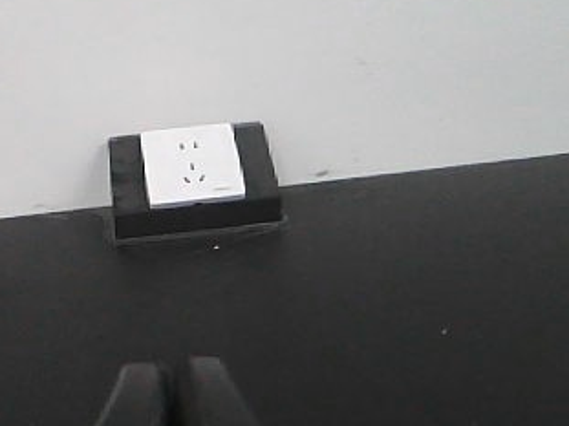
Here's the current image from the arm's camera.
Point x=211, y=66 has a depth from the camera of 811 mm.
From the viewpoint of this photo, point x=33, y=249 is 748 mm away.
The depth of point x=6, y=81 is 778 mm.
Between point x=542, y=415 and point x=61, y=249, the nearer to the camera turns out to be point x=542, y=415.
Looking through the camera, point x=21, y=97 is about 786 mm away.
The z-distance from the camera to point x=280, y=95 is 834 mm.
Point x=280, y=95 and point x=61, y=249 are 246 mm apart.
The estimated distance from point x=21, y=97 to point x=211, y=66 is 173 mm.
